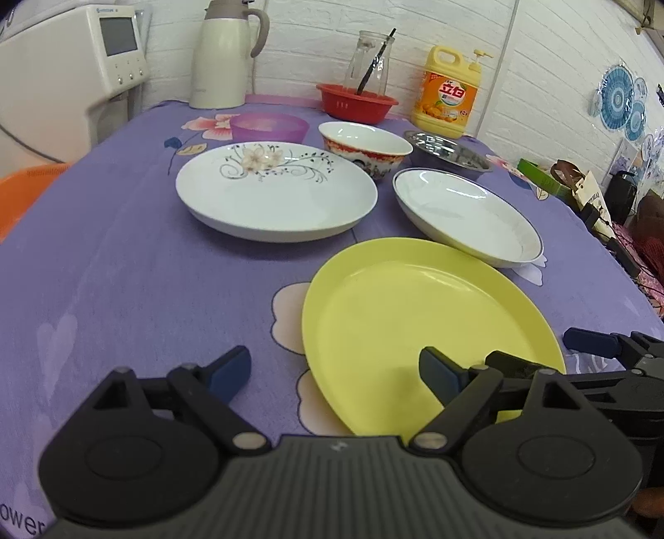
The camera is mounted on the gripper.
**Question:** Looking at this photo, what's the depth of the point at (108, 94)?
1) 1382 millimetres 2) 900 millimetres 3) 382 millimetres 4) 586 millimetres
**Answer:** 3)

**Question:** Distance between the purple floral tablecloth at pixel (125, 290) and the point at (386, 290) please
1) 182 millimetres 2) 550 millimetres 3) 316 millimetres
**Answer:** 1)

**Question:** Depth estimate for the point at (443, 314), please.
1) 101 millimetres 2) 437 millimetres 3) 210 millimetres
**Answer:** 3)

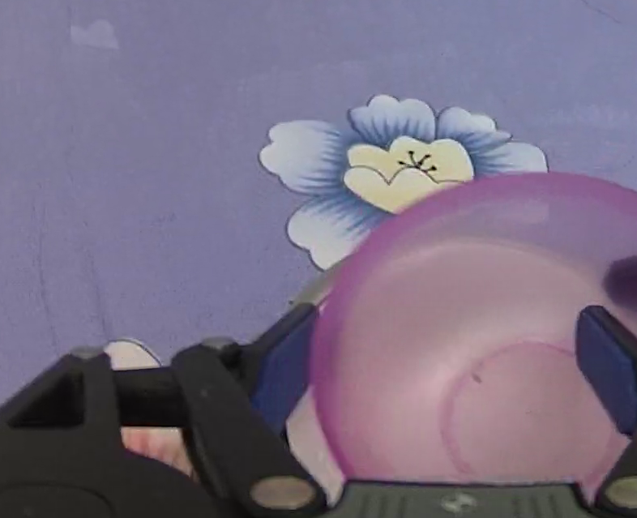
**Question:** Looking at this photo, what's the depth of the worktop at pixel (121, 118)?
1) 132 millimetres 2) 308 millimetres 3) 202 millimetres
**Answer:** 2)

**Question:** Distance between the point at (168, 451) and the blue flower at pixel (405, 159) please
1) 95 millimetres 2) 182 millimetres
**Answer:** 2)

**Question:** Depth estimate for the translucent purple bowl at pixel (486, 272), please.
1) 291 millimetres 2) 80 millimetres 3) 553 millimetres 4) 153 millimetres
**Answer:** 4)

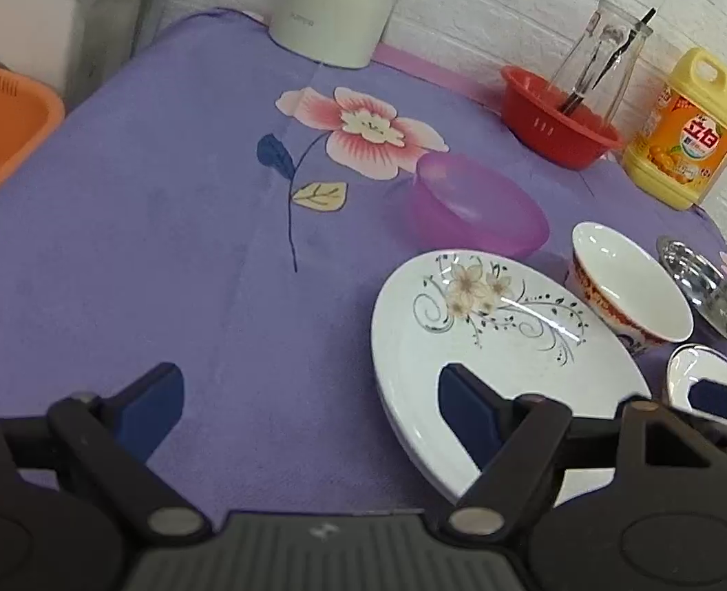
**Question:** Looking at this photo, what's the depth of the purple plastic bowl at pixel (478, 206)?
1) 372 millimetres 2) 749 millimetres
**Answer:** 1)

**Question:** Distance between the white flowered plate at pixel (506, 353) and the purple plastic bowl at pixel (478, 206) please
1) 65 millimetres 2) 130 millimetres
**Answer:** 2)

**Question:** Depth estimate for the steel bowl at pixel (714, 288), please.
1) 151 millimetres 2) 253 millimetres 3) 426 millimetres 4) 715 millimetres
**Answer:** 3)

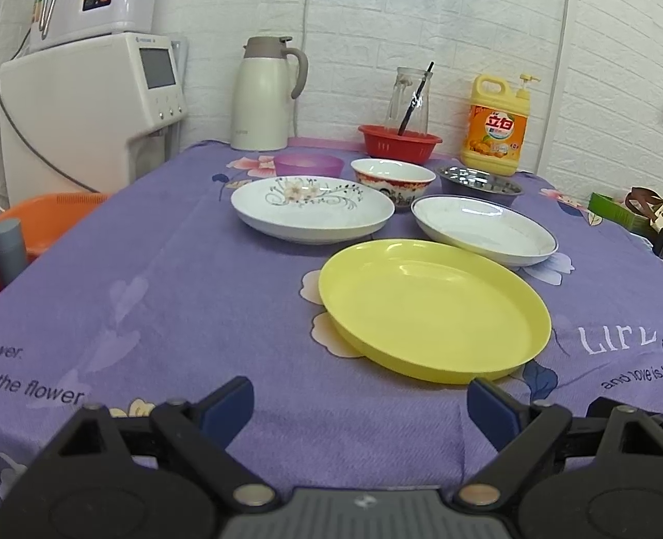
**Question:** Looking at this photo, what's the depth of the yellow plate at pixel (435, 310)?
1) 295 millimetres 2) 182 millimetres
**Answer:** 1)

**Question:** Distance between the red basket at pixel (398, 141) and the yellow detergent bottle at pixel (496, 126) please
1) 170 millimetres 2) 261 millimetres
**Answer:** 2)

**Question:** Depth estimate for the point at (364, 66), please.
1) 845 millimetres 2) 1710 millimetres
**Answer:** 1)

